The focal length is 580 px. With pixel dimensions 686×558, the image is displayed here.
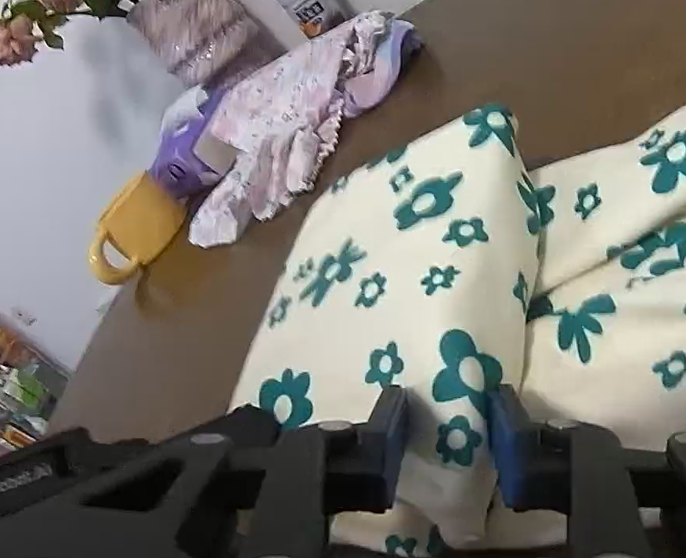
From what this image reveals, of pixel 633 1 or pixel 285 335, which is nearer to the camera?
pixel 285 335

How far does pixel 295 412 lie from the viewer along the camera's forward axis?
0.654 ft

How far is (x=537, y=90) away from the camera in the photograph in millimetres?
328

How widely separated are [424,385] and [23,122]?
122.0cm

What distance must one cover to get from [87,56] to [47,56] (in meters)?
0.10

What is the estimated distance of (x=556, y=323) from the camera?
188 millimetres

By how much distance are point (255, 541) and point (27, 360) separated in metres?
2.05

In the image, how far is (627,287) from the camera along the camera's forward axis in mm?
170

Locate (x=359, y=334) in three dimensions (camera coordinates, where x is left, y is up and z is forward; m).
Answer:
(-0.005, -0.019, 0.197)

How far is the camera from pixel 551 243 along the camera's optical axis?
0.22 meters

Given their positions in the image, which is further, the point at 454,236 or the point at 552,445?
the point at 454,236

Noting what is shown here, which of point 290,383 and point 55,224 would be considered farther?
point 55,224

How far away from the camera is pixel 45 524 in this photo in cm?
6.2

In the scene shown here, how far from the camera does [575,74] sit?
31.0 cm

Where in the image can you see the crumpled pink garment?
(285,121)

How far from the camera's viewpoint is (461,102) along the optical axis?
386 mm

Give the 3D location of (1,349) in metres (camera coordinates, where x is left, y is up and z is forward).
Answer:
(1.189, -0.244, 1.758)
